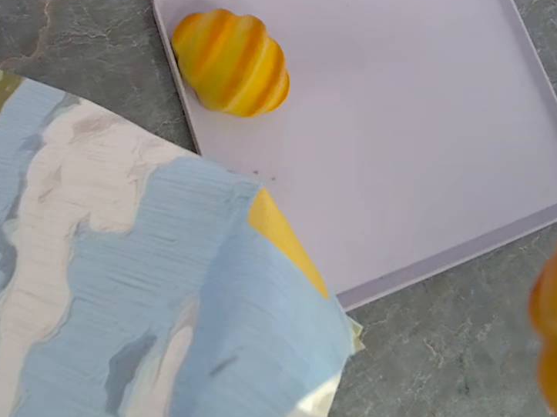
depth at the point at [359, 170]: 43.8 centimeters
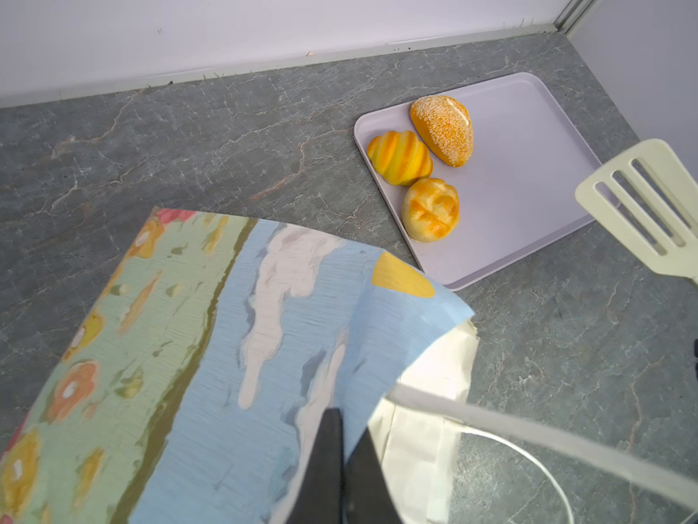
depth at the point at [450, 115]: 41.9 centimeters
